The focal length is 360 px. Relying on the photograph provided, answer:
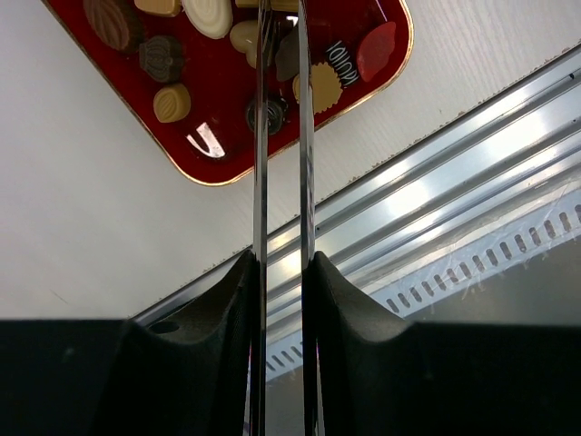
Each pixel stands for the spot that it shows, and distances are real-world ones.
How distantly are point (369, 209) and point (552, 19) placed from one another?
0.156 meters

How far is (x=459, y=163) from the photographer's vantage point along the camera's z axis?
0.247 m

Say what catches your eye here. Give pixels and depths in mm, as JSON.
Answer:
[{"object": "aluminium rail", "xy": [435, 182], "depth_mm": 254}, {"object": "flat red tray", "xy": [222, 135], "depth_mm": 243}]

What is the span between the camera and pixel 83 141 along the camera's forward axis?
9.90 inches

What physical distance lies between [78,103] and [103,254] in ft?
0.401

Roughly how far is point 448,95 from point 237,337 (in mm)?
213

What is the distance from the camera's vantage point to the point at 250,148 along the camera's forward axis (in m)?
0.245

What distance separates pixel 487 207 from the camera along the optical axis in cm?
26.0

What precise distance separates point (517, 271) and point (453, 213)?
7.8 cm

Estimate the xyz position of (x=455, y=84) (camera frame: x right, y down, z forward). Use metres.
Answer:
(0.104, -0.086, 0.224)

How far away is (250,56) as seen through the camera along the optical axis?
0.212m

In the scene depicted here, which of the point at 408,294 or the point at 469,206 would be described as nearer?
the point at 469,206

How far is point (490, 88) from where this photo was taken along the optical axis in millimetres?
225

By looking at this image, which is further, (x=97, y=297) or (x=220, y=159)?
(x=97, y=297)

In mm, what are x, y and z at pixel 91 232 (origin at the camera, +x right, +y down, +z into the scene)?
(-162, 11, 286)

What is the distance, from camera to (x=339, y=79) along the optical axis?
0.683 feet

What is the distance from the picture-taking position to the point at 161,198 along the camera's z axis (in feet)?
0.883

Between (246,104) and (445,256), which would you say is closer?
(246,104)
